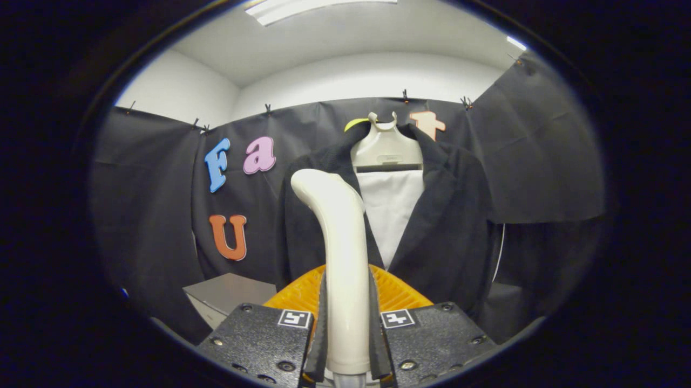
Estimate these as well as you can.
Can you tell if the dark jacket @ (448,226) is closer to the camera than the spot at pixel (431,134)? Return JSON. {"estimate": true}
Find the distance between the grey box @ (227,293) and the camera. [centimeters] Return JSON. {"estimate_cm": 38.0}
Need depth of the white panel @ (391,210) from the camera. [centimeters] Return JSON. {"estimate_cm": 26.0}
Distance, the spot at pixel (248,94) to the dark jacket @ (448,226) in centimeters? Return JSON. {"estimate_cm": 184.4}
